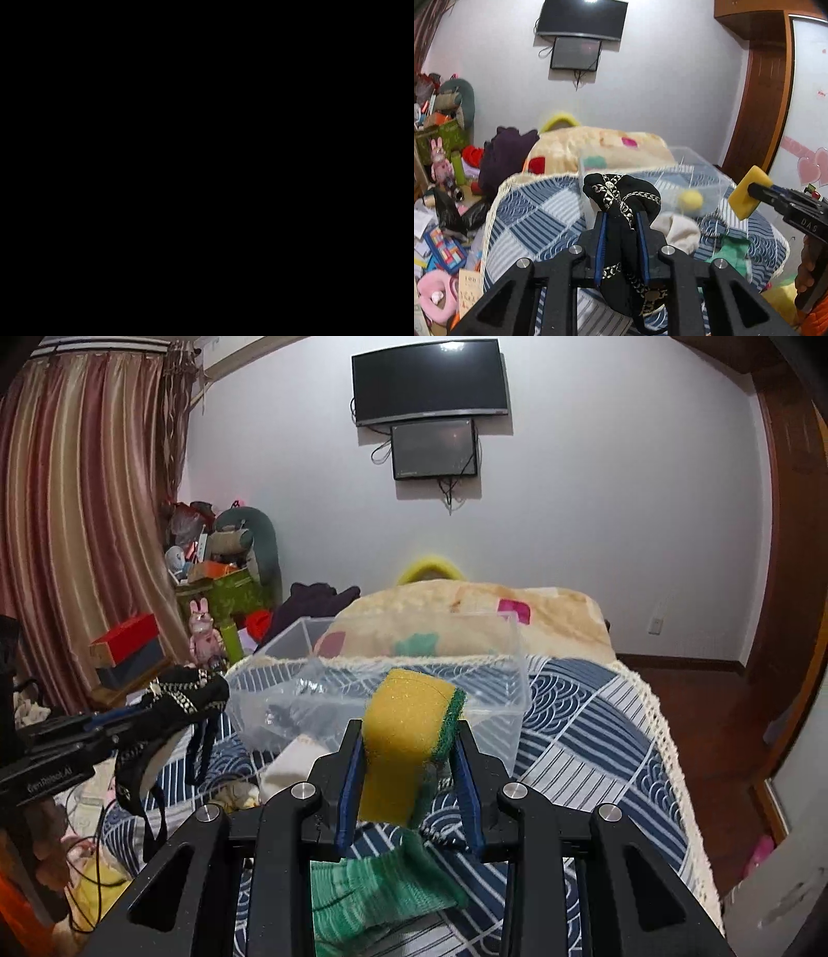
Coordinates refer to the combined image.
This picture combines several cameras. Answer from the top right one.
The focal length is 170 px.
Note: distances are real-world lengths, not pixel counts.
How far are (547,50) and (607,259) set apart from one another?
1.601m

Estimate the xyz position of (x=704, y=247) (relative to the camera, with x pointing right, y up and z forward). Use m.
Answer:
(0.129, -0.122, 0.227)

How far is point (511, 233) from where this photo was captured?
0.212 metres

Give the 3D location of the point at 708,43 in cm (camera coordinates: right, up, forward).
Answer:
(99.4, 143.5, 142.2)

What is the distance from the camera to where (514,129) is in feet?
2.575

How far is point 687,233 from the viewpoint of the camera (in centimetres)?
20.0

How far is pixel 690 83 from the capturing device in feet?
5.319

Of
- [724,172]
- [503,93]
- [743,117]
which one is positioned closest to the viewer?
[503,93]

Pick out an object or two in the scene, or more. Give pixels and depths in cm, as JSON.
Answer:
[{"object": "white sock", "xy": [679, 230], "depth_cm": 19.2}, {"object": "yellow pom-pom ball", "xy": [691, 201], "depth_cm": 25.3}]

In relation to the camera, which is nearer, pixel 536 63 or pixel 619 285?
pixel 619 285

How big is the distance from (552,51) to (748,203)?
1.533 meters

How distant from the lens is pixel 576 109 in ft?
4.786

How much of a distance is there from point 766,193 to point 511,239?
33.9 cm

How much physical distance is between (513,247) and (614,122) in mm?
1530

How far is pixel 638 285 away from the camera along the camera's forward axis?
7.8cm

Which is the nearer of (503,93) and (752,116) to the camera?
(503,93)

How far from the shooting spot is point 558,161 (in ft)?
2.055

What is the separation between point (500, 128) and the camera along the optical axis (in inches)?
27.48
